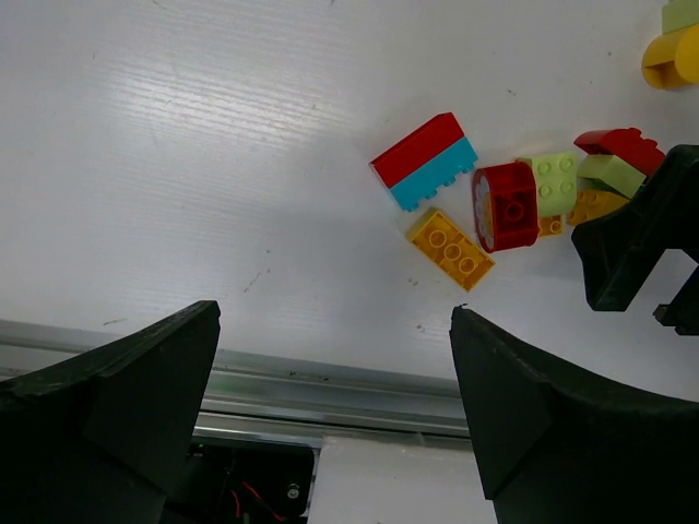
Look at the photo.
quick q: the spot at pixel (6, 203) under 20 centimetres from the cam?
No

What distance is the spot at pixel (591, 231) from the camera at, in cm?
27.9 centimetres

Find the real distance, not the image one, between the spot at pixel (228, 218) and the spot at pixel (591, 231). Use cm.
25.4 centimetres

